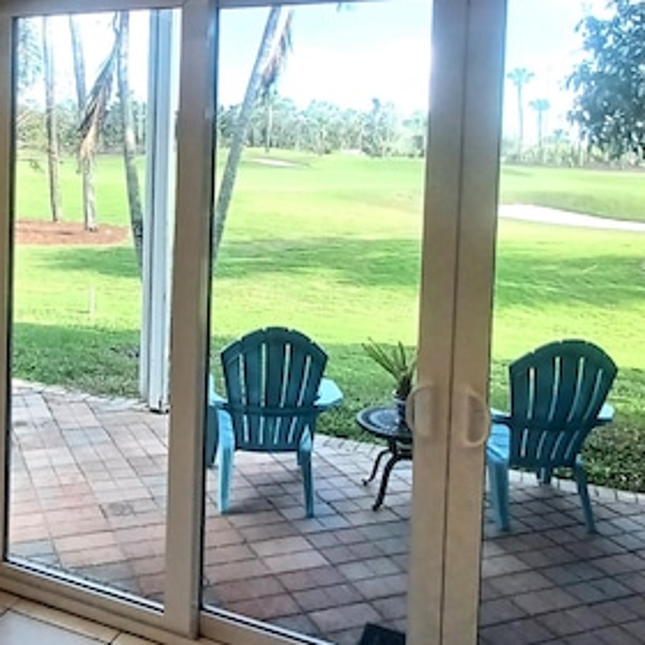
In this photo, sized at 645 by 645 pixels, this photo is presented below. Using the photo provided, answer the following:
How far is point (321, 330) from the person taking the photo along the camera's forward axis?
2.63 m

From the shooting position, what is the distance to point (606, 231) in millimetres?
2301

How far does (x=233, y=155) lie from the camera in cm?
250

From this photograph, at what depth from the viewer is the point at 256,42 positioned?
2417 millimetres

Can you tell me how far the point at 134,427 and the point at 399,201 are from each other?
1364mm

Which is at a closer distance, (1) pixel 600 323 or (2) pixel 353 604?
(1) pixel 600 323

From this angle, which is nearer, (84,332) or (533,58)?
(533,58)

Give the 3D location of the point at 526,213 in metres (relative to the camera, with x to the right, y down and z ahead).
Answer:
(0.55, -0.32, 2.32)

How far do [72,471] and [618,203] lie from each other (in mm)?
2173

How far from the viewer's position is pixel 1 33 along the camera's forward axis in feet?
8.70

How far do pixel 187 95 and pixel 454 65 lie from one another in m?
0.84

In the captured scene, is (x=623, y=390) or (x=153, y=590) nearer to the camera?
(x=623, y=390)

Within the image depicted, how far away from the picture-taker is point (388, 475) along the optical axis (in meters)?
2.71

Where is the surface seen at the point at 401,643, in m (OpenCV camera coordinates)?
(0.22, 0.97, 2.74)

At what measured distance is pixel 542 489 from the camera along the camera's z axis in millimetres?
2578

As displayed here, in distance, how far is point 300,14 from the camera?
7.76 feet

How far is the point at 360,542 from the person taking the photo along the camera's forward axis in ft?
9.19

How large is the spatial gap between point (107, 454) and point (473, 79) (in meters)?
1.94

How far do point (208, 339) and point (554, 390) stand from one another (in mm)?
1058

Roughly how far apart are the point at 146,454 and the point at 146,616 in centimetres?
53

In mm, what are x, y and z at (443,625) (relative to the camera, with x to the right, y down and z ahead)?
(324, 858, 2597)
